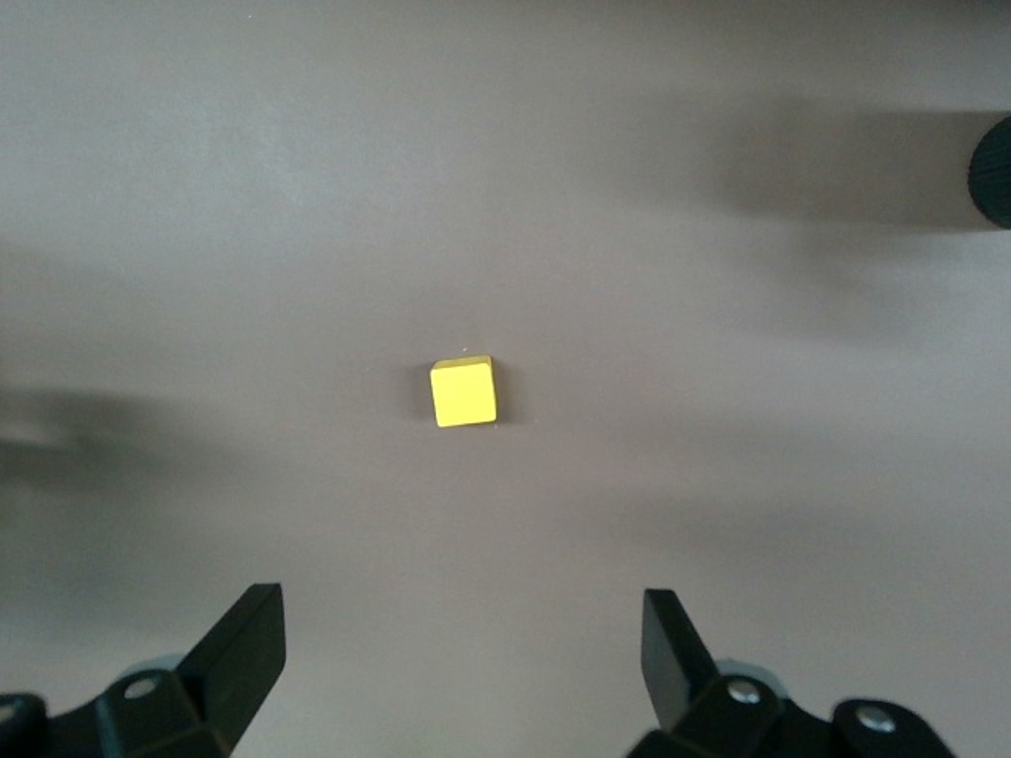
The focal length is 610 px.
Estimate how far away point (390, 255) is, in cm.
53.7
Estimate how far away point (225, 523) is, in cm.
59.0
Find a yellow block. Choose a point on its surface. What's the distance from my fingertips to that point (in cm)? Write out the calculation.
Where the fingertips would meet: pixel (469, 604), depth ≈ 16.4 cm
Yellow block: pixel (462, 379), depth ≈ 50.5 cm
Ahead = object depth - fingertip depth = 50.5 - 16.4 = 34.1 cm
Right of the fingertips ≈ -2.8 cm
Down from the fingertips ≈ -6.1 cm
Distance = √(ahead² + right² + down²) = √(34.1² + (-2.8)² + (-6.1)²) = 34.8 cm
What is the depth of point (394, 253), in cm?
53.7
